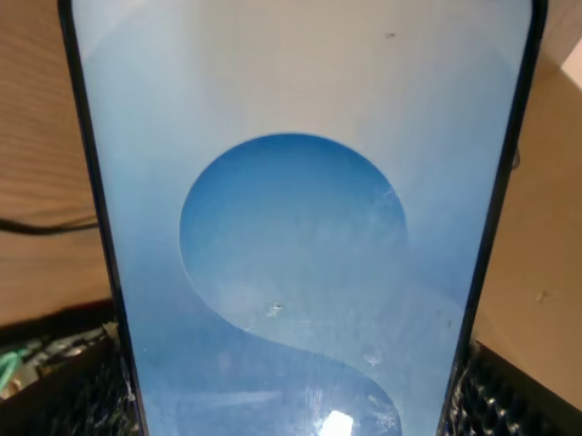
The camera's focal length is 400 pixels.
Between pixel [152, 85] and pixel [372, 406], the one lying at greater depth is pixel [372, 406].
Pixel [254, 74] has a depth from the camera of 2.5 inches.
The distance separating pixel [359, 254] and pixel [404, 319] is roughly 0.7 inches.
